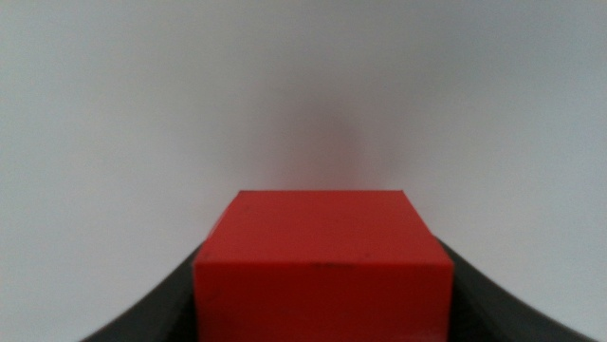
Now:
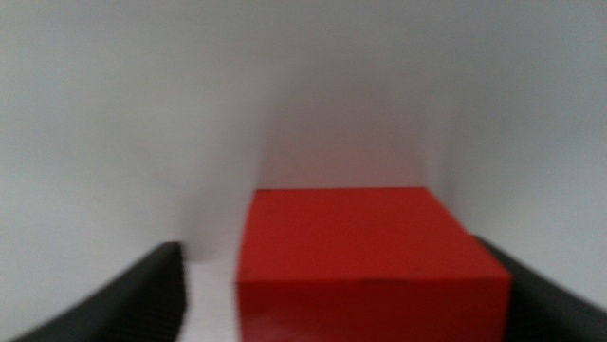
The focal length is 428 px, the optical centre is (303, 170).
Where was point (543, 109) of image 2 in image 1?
[112, 141]
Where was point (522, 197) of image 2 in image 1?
[126, 208]
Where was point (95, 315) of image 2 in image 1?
on the gripper
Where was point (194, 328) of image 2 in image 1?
out of view
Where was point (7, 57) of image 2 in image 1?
out of view
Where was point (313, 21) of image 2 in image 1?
out of view
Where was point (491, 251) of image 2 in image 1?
on the gripper
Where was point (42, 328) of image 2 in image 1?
on the gripper
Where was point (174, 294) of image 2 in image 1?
on the gripper
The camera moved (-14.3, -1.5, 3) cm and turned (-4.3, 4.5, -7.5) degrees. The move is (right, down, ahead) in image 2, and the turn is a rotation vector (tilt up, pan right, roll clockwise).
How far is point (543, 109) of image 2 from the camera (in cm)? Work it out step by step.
In image 1: (112, 141)
Lens distortion: small
With the camera's turn undone = (112, 141) rotated by (4.3, -4.5, 7.5) degrees = (76, 78)
Shift in x = 76 - 543 = -467 px
Pixels from centre = 76 - 303 = -227 px
Depth = (focal length * move right - pixels from centre * move ahead) / shift = (428 * (-14.3) - (-227) * 3) / (-467) = (-6120.4 - (-681)) / (-467) = -5439.4 / (-467) = 11.6 cm
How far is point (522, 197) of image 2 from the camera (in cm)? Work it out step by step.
In image 1: (126, 208)
Lens distortion: small
With the camera's turn undone = (126, 208) rotated by (4.3, -4.5, 7.5) degrees = (84, 150)
Shift in x = 84 - 522 = -438 px
Pixels from centre = 84 - 303 = -219 px
Depth = (focal length * move right - pixels from centre * move ahead) / shift = (428 * (-14.3) - (-219) * 3) / (-438) = (-6120.4 - (-657)) / (-438) = -5463.4 / (-438) = 12.5 cm
